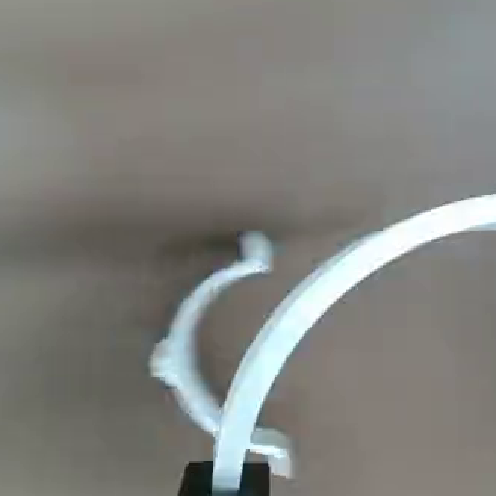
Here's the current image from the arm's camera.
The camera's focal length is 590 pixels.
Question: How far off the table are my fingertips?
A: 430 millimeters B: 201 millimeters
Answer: B

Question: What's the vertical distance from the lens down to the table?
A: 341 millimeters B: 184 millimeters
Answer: A

